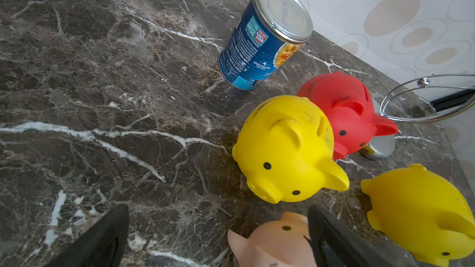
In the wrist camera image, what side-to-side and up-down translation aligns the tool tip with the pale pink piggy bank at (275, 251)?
right 4.8 cm / down 7.2 cm
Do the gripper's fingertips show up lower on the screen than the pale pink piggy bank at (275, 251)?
no
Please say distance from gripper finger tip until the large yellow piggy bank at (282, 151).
9.3 cm
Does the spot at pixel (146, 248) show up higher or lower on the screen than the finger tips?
lower
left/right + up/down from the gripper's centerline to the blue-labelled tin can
right 6.3 cm / up 7.6 cm
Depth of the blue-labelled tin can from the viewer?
19.8 cm
